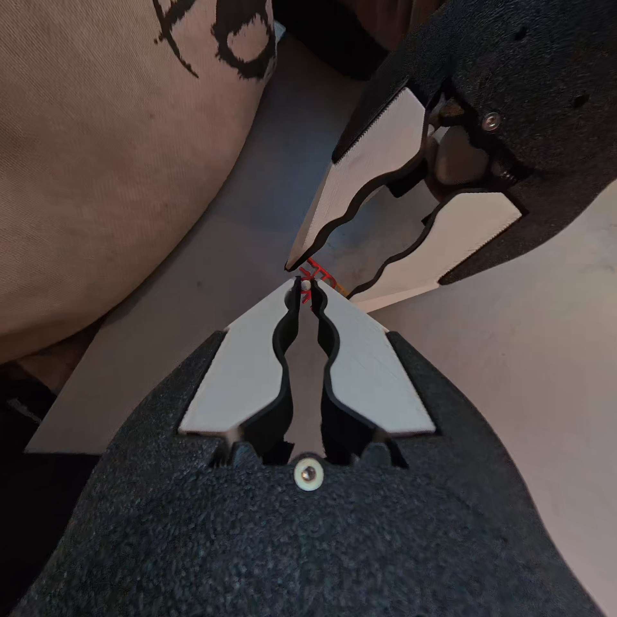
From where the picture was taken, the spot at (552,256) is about 8.3 inches away.
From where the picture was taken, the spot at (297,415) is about 7.1 inches away.
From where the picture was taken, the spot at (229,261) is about 7.9 inches away.
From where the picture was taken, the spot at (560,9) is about 3.3 inches away.
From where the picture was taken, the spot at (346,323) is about 4.0 inches away.
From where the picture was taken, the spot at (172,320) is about 7.5 inches away.
